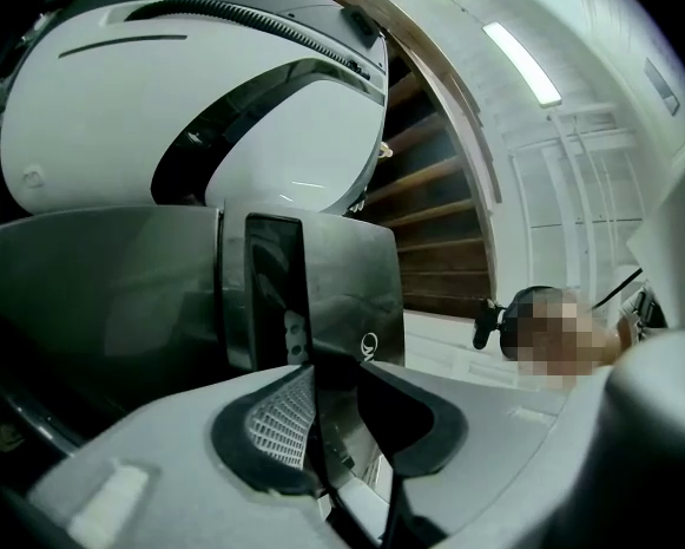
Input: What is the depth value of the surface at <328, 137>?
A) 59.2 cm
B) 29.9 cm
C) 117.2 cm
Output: B)
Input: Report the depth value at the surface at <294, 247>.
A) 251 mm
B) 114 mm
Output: B)
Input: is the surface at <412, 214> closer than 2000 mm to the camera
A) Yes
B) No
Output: A)
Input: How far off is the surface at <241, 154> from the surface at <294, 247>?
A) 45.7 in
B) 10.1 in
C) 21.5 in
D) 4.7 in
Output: B)
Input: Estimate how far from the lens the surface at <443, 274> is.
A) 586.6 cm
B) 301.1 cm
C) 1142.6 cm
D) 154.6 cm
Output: D)
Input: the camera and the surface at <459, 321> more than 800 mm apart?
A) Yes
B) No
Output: A)
